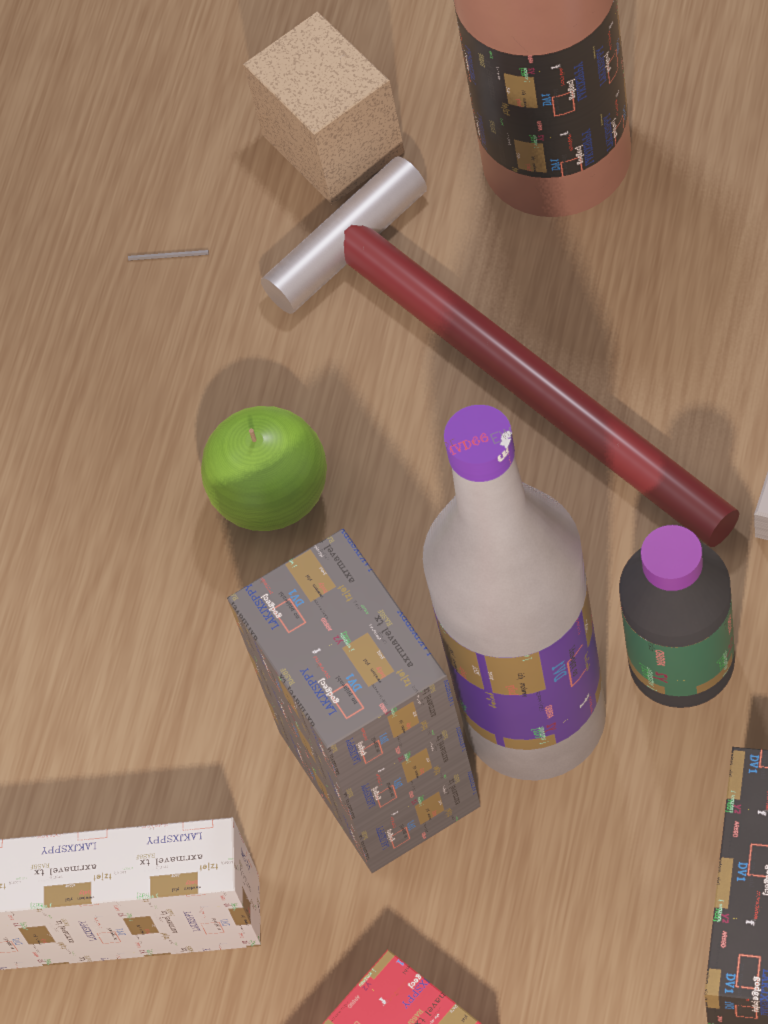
the box at (324, 107) depth (centimeters):
170
the hammer at (486, 344) z-depth (centimeters):
167
Distance (the surface at (260, 165), the bottle at (513, 609)) (centimeters):
47
camera-to-bottle at (513, 609) distance (centimeters):
140
Euclidean distance the box at (324, 107) to the surface at (101, 619) (centimeters):
32
the hammer at (486, 344) ↔ the surface at (678, 30) distance (centimeters):
26
farther of the surface at (330, 960) and the surface at (678, 30):
surface at (678, 30)
the surface at (210, 860) distance from lens (centimeters):
148
